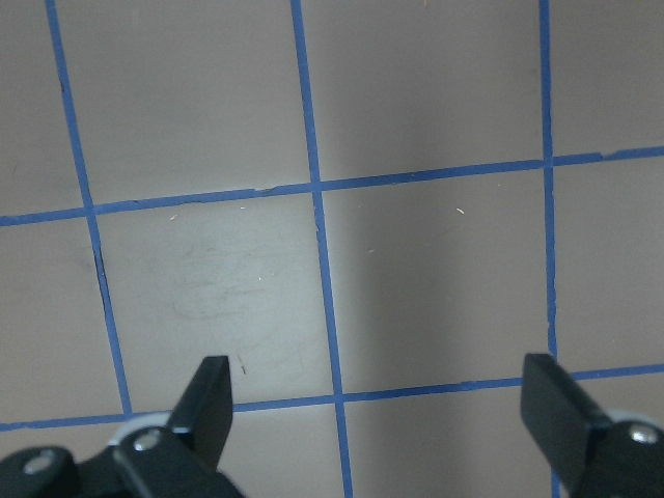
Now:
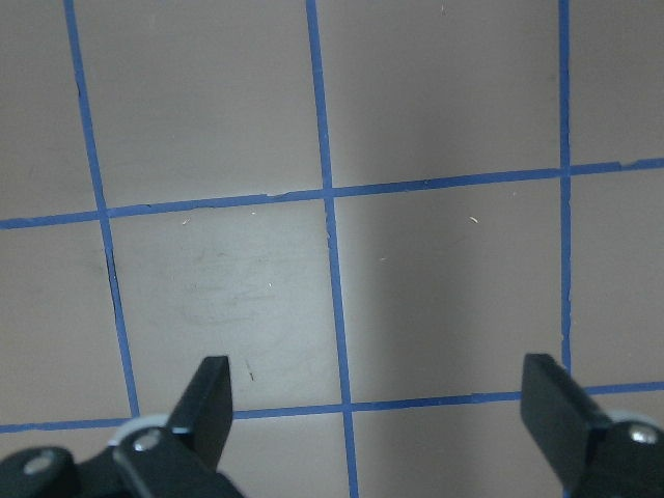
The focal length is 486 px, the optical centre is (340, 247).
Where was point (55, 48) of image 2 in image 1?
[37, 44]
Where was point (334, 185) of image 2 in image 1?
[322, 178]
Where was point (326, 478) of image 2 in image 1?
[319, 469]
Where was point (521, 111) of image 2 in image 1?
[504, 103]
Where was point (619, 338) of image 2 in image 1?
[602, 324]
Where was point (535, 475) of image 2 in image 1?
[523, 459]
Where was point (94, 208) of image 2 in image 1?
[81, 204]
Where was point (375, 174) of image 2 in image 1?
[362, 167]
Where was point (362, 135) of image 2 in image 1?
[349, 128]
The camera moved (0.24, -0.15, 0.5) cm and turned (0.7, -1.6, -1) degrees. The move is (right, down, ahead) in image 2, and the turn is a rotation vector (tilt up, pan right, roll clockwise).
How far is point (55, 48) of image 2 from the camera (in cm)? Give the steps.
In image 1: (37, 44)
Lens distortion: small
Without the rotation = (37, 44) rotated by (-0.7, 1.6, 1) degrees = (60, 49)
Disparity in x = 60 - 55 = 5 px, too small to triangulate
Depth by eye ≈ 48.6 cm
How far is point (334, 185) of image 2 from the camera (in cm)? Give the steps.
In image 1: (322, 178)
Lens distortion: small
Without the rotation = (322, 178) rotated by (-0.7, 1.6, 1) degrees = (337, 184)
Disparity in x = 337 - 334 = 3 px, too small to triangulate
Depth by eye ≈ 50.0 cm
